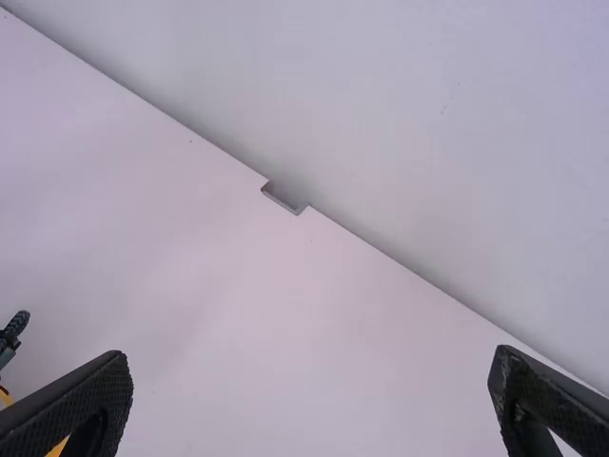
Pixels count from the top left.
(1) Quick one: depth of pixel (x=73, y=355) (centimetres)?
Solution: Around 31.2 cm.
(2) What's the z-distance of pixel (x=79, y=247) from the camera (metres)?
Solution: Around 0.375 m.
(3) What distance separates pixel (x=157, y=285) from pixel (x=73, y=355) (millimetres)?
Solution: Around 95 mm.
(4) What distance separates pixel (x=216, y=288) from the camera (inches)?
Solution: Around 15.7 in.
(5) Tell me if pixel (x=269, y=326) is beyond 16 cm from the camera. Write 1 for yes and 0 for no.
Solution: 1
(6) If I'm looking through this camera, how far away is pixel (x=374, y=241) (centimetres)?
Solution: Around 54.3 cm.
